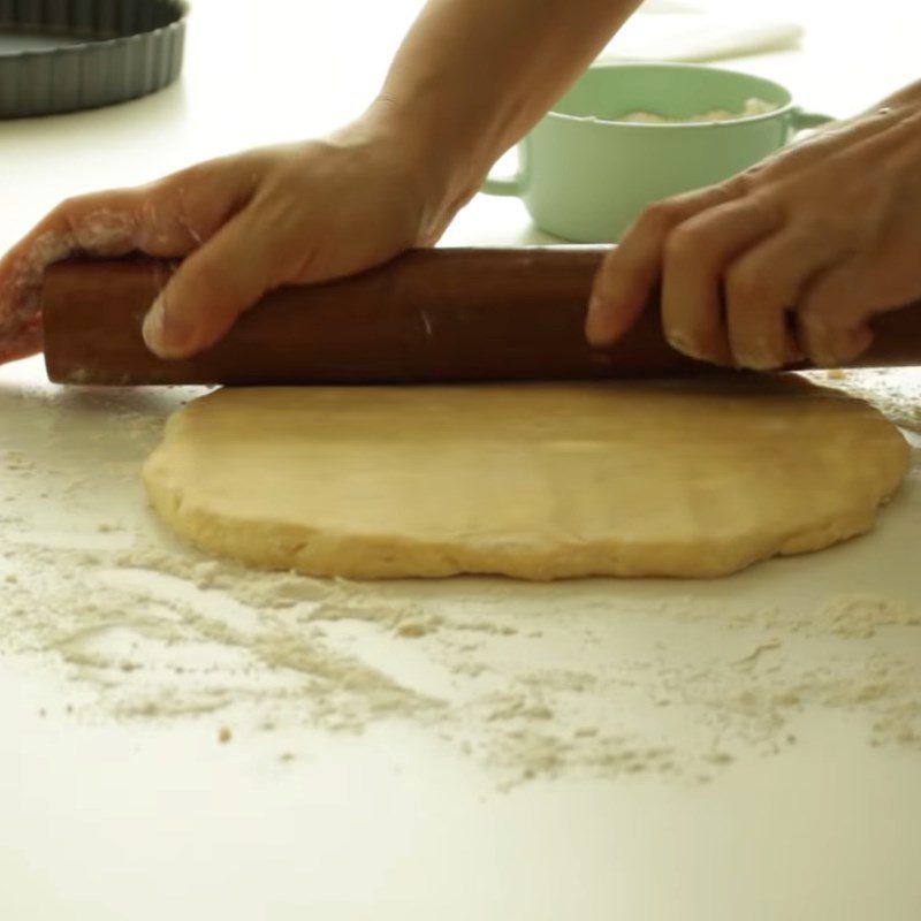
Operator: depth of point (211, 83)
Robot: Point (211, 83) sits about 136.5 centimetres away.
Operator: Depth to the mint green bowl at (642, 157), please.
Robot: I'd estimate 99.9 centimetres.
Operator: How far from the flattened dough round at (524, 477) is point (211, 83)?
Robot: Around 64.4 centimetres.
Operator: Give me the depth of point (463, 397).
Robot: About 85.4 centimetres from the camera.
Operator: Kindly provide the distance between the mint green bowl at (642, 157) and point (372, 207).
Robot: roughly 18.8 centimetres
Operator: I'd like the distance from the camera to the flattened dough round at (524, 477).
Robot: The camera is 79.0 centimetres from the flattened dough round at (524, 477).
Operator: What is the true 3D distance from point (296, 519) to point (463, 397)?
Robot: I'd say 11.9 centimetres.
